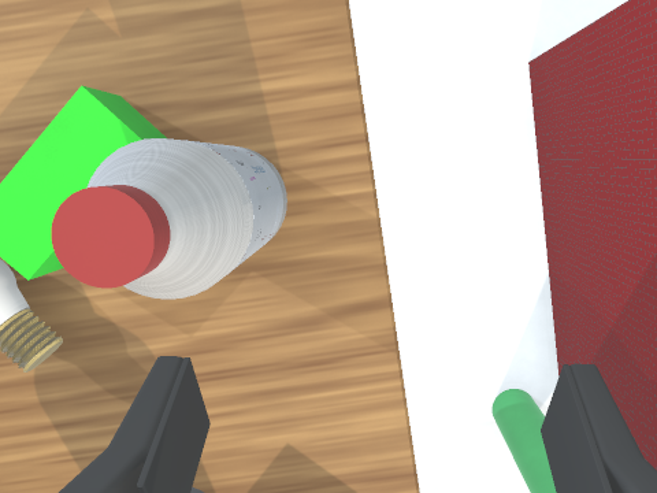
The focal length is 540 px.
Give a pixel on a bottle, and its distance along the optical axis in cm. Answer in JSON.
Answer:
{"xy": [169, 217], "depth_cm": 17.9}

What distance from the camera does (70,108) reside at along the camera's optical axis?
0.273 metres

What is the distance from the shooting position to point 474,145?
1.013m

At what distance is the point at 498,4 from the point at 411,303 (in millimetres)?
588

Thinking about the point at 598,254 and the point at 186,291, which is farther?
the point at 598,254

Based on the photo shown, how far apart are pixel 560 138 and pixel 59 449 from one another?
32.40 inches

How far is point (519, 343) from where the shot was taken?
1067mm

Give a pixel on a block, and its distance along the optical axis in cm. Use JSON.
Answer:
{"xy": [55, 177], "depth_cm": 27.9}

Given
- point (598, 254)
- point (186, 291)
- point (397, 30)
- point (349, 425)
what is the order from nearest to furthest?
point (186, 291) → point (349, 425) → point (598, 254) → point (397, 30)

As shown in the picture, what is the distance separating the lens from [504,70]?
98.8 centimetres

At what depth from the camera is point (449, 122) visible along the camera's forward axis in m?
1.010

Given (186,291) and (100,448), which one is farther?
(100,448)

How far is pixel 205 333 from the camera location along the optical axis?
1.082 ft

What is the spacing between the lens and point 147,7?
303 mm

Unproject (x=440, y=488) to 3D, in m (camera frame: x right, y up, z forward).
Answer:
(0.238, -0.514, 1.129)

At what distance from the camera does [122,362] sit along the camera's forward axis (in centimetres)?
33.6

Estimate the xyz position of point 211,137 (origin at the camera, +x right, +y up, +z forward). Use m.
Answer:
(-0.066, 0.062, 0.311)

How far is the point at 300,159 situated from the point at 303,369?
12.6 centimetres

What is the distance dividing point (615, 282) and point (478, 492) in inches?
24.25
